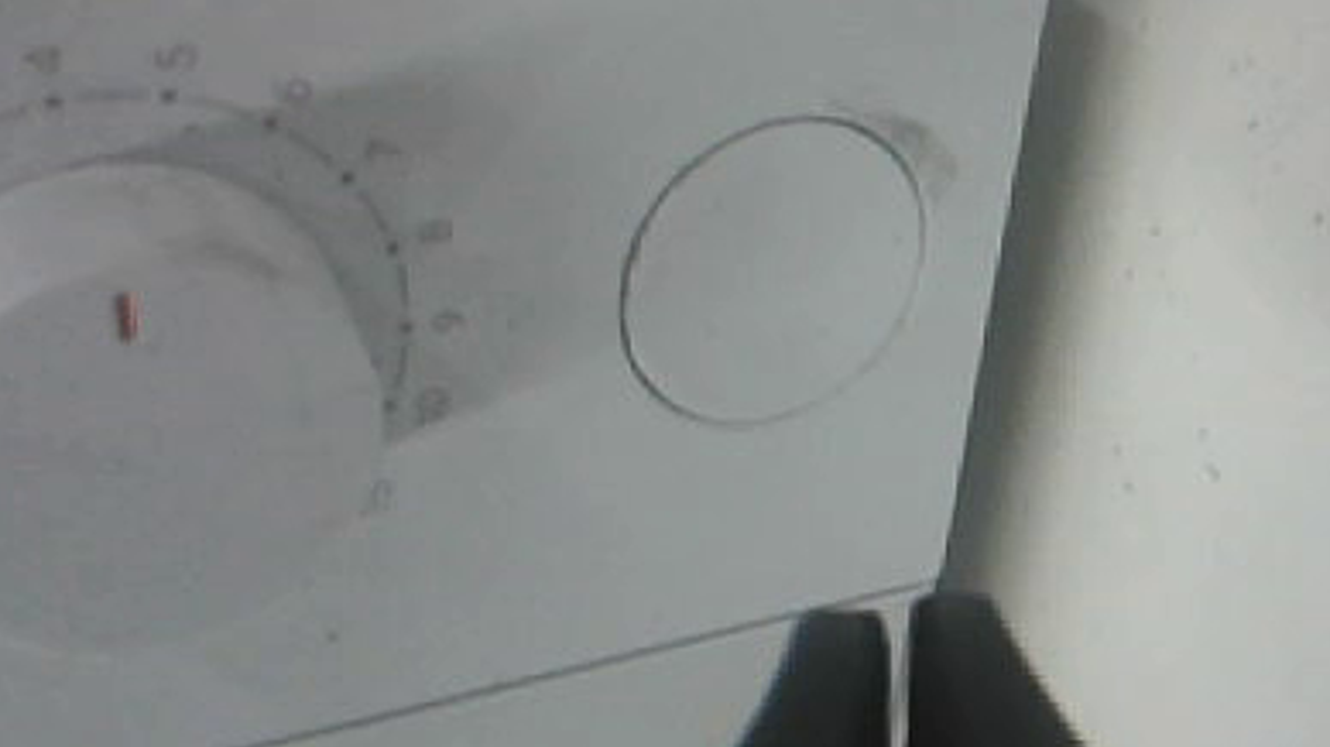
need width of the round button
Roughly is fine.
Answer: I'd put it at 3 centimetres.
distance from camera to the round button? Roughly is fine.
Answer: 17 centimetres, roughly.
